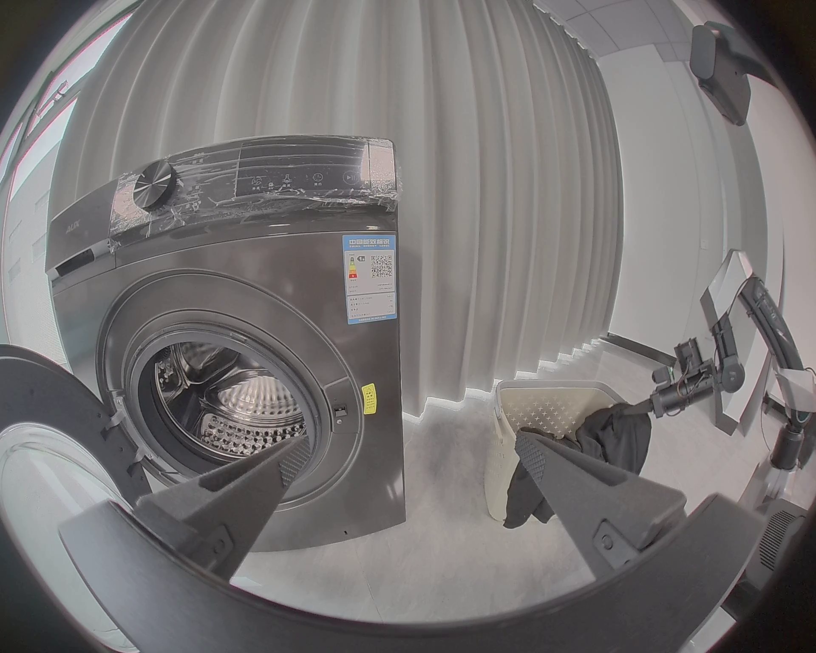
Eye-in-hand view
**Identify the blue-and-white label and give its position relative to the camera as x, y, z in centimeters, using the axes x right, y up, z backward.**
[-4.6, 7.4, -26.2]

**Where in 3D space is the yellow sticker, relative to the camera? Use the camera axes x right, y up, z backward and give the answer in centimeters.**
[-5.6, -9.8, -31.6]

